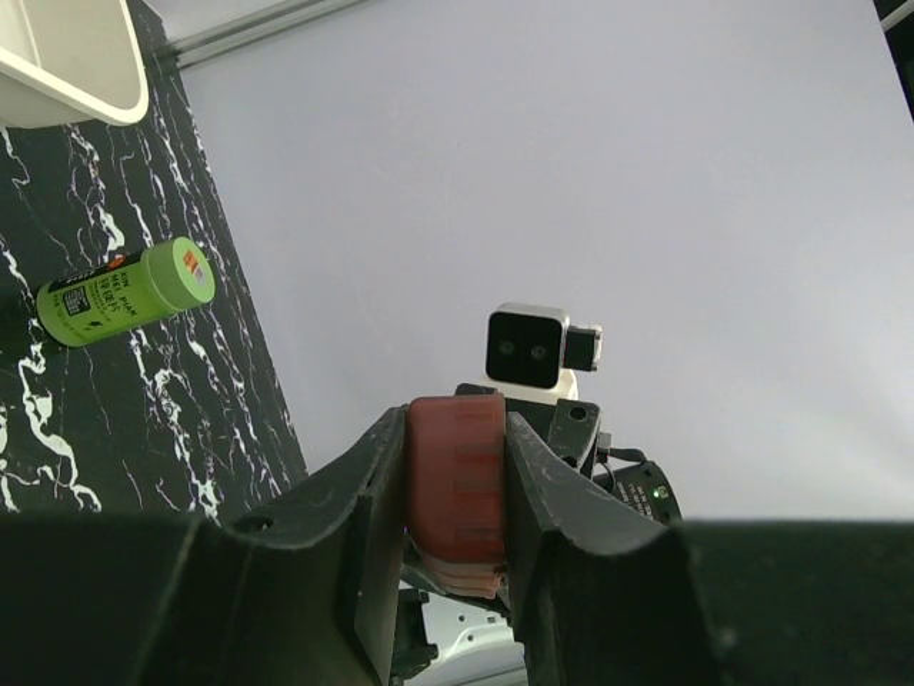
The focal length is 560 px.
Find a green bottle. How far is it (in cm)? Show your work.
Pixel: (144, 286)
Opposite edges: (114, 260), (136, 326)
Size in pixels = sqrt((136 - 114)^2 + (326 - 260)^2) = 70 px
Physical size: about 4.8 cm
Depth = focal length * physical size / size in pixels = 560 * 4.8 / 70 = 38.4 cm
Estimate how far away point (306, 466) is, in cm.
75.4
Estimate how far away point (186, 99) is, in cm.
74.5
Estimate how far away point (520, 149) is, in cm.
80.1
